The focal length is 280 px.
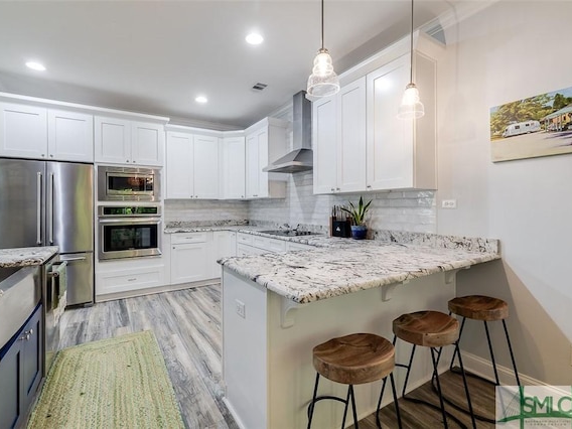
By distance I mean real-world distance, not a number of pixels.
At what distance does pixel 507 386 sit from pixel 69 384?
3159mm

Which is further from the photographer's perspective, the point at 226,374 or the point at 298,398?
the point at 226,374

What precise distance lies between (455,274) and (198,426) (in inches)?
85.1

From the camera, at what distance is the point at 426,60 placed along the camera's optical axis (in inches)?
93.1

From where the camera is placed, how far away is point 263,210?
5.17 metres

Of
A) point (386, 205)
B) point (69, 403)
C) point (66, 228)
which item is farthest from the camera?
point (66, 228)

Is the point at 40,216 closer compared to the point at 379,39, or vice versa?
the point at 379,39

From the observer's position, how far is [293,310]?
1.44 m

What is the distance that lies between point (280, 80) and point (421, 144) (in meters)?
1.98

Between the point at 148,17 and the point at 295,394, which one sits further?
the point at 148,17

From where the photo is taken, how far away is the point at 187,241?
444cm

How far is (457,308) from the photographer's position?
1.94m

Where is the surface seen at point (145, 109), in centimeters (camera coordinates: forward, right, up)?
(445, -225, 168)

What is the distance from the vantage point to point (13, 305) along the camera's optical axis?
56.5 inches

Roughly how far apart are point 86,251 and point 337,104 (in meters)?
3.58

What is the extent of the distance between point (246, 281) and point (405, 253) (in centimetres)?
122

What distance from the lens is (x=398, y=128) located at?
7.86ft

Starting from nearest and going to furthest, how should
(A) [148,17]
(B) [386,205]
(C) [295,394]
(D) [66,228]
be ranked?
1. (C) [295,394]
2. (A) [148,17]
3. (B) [386,205]
4. (D) [66,228]

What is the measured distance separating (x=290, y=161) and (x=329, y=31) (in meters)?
1.50

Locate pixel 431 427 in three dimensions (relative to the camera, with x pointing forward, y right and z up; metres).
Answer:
(1.71, 0.86, -1.26)

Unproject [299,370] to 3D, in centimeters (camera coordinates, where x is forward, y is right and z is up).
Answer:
(152, 7, -83)

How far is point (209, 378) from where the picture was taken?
2.14 m

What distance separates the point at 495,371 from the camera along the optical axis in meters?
2.06
